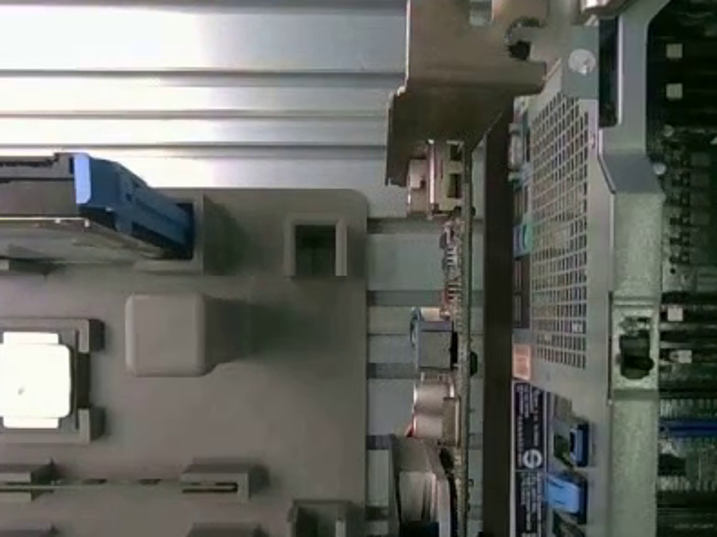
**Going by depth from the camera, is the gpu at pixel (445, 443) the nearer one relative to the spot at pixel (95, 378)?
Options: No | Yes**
Yes

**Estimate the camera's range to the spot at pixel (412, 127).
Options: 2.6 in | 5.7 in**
5.7 in

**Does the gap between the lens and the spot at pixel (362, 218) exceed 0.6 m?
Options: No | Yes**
No

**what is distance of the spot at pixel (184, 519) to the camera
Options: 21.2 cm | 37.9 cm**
37.9 cm

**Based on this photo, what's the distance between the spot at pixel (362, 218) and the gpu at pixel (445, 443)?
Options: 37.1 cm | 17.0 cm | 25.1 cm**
25.1 cm

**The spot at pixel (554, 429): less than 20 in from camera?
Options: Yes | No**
Yes

